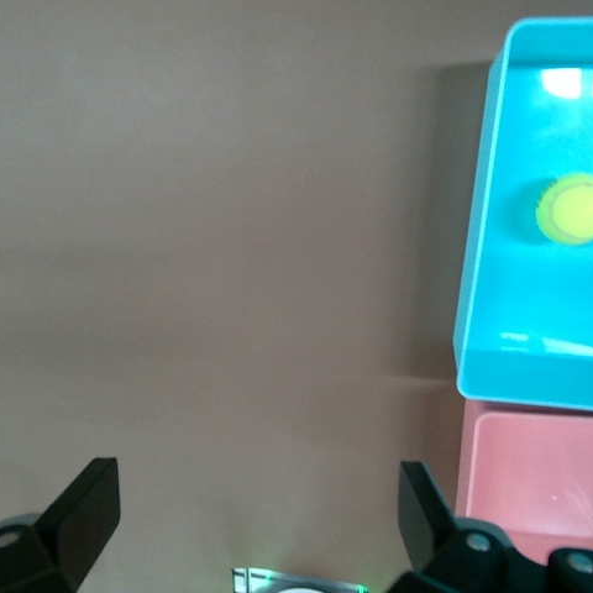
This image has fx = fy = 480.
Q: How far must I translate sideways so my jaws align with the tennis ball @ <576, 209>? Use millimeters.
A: 267 mm to the right.
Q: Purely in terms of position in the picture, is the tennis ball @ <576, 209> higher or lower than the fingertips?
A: Higher.
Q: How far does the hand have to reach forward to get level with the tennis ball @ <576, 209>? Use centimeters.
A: Approx. 27.5 cm.
